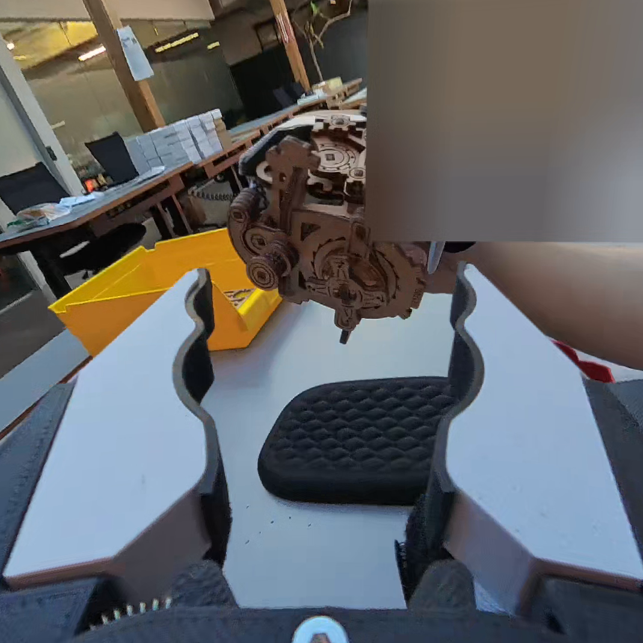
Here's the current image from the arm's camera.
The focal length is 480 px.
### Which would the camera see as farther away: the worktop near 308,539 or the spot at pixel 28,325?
Of the two, the worktop near 308,539 and the spot at pixel 28,325, the farther is the spot at pixel 28,325.

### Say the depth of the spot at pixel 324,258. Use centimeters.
In this image, the depth of the spot at pixel 324,258 is roughly 16.8 cm.

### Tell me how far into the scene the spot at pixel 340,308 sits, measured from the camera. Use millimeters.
The camera sees the spot at pixel 340,308 at a depth of 179 mm.

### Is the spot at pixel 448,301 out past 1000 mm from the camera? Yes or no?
No.

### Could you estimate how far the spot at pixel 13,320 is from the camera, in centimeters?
Along the camera's viewing axis, the spot at pixel 13,320 is 420.4 cm out.

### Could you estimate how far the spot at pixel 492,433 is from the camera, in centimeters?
The estimated depth of the spot at pixel 492,433 from the camera is 7.9 cm.

